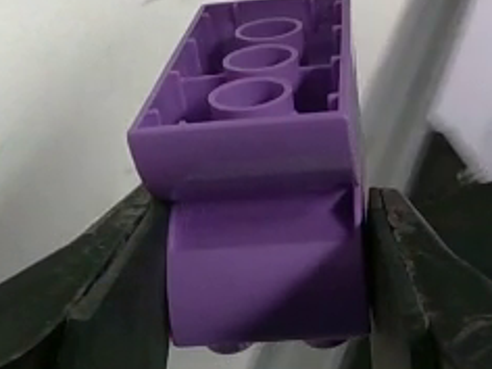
Estimate the purple lego's real width, not how big it looks in the image. -> 1.3 in
For this image, determine the depth of the purple lego. -> 4.6 in
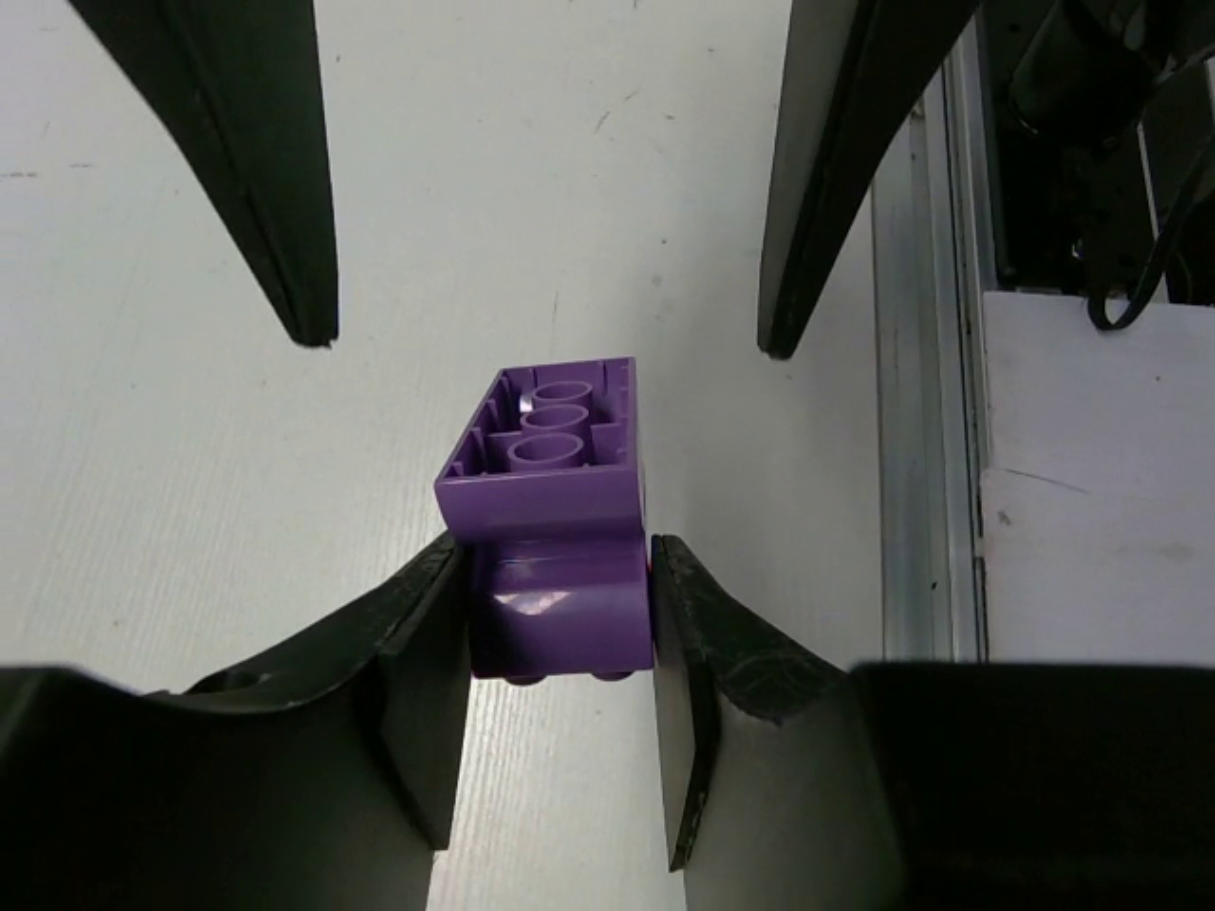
For this image, determine the depth of the purple lego. -> 4.7 in
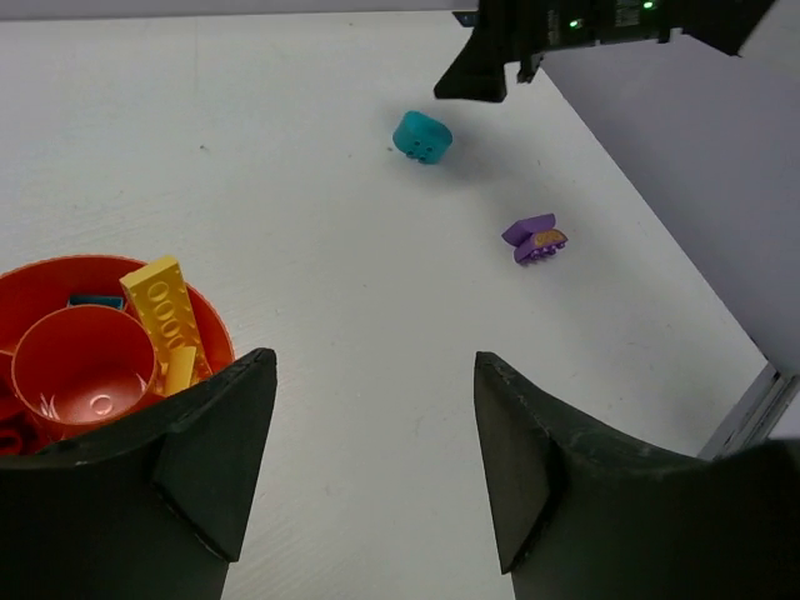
For this image, determine the depth of the purple lego at (538,240). -> 21.8 in
